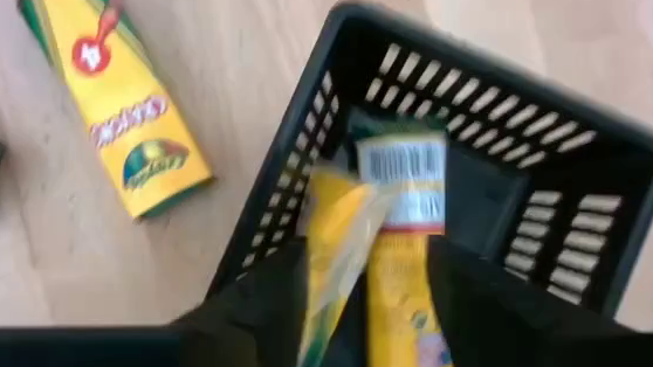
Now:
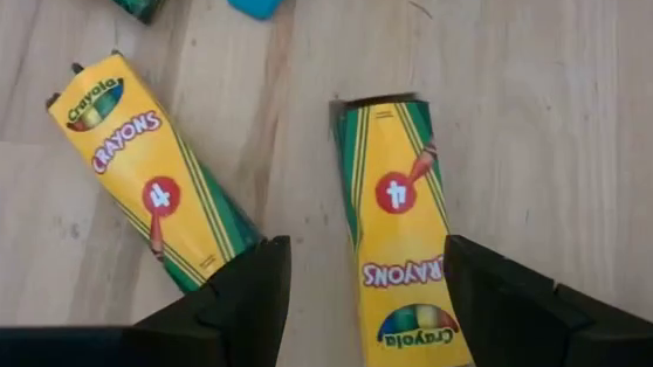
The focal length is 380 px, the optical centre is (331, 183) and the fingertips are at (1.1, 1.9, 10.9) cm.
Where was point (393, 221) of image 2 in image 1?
[97, 81]
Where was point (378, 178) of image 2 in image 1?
[71, 47]
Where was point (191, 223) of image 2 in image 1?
out of view
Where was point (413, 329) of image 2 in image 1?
[145, 164]
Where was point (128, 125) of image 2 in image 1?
out of view
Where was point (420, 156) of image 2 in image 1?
[103, 14]
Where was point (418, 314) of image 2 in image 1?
[145, 151]
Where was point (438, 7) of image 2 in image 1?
out of view
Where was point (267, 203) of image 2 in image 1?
[3, 115]
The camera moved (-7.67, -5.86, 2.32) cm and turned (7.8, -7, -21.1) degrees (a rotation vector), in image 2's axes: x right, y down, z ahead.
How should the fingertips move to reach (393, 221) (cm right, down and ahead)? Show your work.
In image 1: (97, 81)
Lens distortion: small
Without the rotation = (97, 81) rotated by (-7.8, 7, 21.1) degrees = (201, 76)
Shift in x = 201 - 393 = -192 px
Pixels from centre = 201 - 331 = -130 px
Depth = (focal length × move right - pixels from centre × move ahead) / shift = (380 × (-7.67) - (-130) × 2.32) / (-192) = (-2914.6 - (-301.6)) / (-192) = -2613 / (-192) = 13.6 cm
Right of the camera = (x - centre x) × depth / focal length = (393 - 331) × 13.6 / 380 = 2.2 cm
Down from the camera = (y - centre y) × depth / focal length = (221 - 183) × 13.6 / 380 = 1.4 cm
Offset = (right, down, depth) - fingertips = (2.2, 1.4, 13.6) - (1.1, 1.9, 10.9) = (1.1, -0.5, 2.7) cm
Would the fingertips close on that exact spot? no
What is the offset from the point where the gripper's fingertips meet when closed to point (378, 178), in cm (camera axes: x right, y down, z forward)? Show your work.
In image 1: (71, 47)
Lens distortion: small
Without the rotation = (71, 47) rotated by (-7.8, 7, 21.1) degrees = (193, 42)
Shift in x = 193 - 378 = -185 px
Pixels from centre = 193 - 331 = -138 px
Depth = (focal length × move right - pixels from centre × move ahead) / shift = (380 × (-7.67) - (-138) × 2.32) / (-185) = (-2914.6 - (-320.16)) / (-185) = -2594.44 / (-185) = 14.0 cm
Right of the camera = (x - centre x) × depth / focal length = (378 - 331) × 14.0 / 380 = 1.7 cm
Down from the camera = (y - centre y) × depth / focal length = (178 - 183) × 14.0 / 380 = -0.2 cm
Offset = (right, down, depth) - fingertips = (1.7, -0.2, 14.0) - (1.1, 1.9, 10.9) = (0.6, -2.1, 3.1) cm
Would the fingertips close on that exact spot? no
